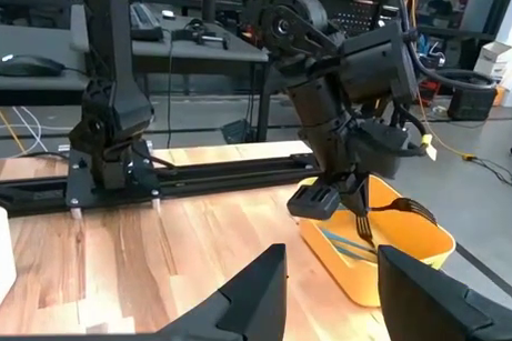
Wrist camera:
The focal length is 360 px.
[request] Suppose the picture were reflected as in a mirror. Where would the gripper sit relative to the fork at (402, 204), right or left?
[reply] Right.
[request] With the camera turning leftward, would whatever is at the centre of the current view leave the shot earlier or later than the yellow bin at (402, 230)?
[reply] Later.
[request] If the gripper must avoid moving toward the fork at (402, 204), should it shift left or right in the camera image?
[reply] Left.
